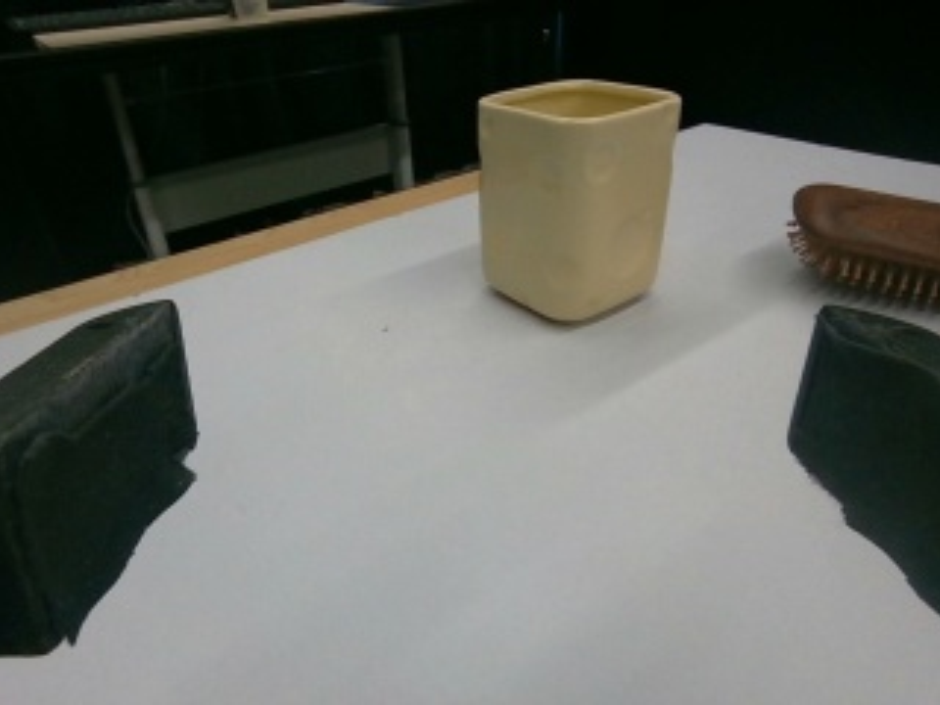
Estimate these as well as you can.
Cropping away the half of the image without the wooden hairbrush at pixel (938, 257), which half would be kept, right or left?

Right

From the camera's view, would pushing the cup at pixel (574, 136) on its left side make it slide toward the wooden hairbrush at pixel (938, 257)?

Yes

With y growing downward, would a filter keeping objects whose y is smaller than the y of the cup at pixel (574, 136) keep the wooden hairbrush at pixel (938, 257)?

No

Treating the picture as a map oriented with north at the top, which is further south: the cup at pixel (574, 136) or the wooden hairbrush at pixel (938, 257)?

The wooden hairbrush

